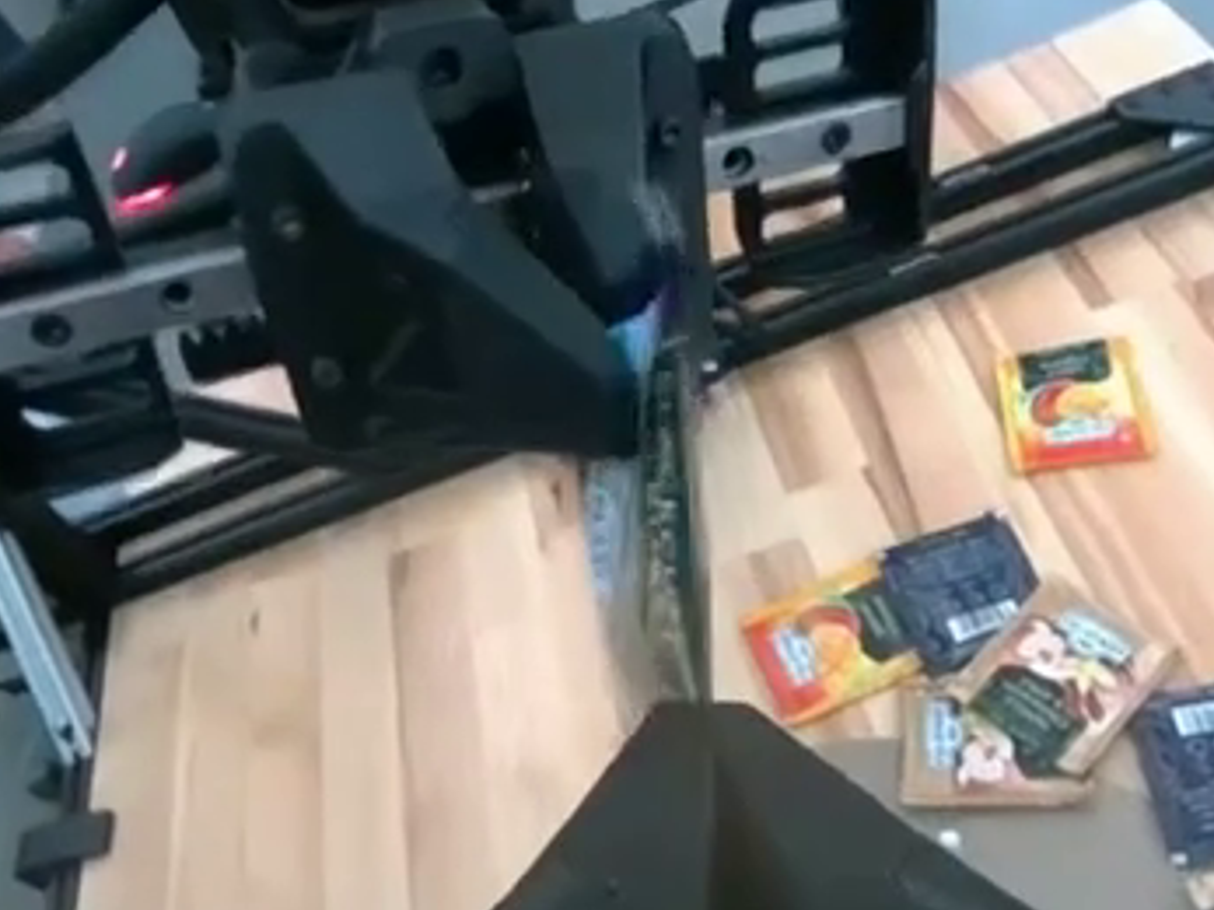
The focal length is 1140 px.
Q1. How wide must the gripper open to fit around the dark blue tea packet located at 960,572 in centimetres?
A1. 6.3

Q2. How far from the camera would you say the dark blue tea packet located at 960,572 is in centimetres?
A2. 53.1

